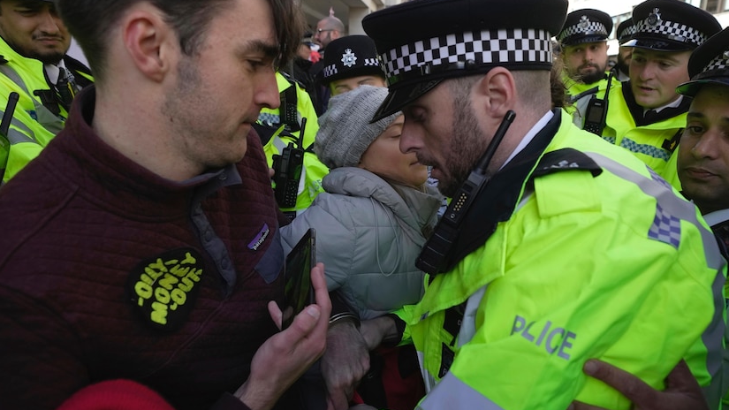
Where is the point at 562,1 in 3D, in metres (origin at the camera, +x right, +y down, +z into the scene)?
(0.63, -0.65, 1.42)

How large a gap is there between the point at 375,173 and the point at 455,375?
3.83ft

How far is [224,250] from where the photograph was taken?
1338mm

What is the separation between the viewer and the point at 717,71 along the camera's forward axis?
78.1 inches

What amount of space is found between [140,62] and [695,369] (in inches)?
68.1

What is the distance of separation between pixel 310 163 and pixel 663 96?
278 centimetres

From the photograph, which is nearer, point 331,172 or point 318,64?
point 331,172

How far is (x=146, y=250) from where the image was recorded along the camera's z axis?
1.15 metres

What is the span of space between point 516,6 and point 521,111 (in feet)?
1.02

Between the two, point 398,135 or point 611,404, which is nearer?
point 611,404

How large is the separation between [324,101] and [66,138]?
6128mm

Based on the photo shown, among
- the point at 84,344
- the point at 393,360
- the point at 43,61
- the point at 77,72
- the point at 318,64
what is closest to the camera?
the point at 84,344

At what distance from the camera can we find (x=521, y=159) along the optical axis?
129 centimetres

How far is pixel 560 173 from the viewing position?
1181 mm

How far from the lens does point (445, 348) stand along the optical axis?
143cm

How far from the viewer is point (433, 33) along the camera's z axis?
4.57 feet

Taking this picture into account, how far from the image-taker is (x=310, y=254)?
1384 mm

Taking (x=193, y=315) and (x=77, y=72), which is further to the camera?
(x=77, y=72)

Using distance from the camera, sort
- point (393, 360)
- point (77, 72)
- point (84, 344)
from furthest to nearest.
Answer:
point (77, 72) → point (393, 360) → point (84, 344)

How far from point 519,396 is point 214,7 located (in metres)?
1.19

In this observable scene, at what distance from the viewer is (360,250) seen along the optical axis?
1.84m

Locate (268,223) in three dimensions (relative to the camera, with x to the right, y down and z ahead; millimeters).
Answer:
(-365, 68, 1668)

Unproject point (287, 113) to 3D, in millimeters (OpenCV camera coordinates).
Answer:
(-653, -776, 3716)
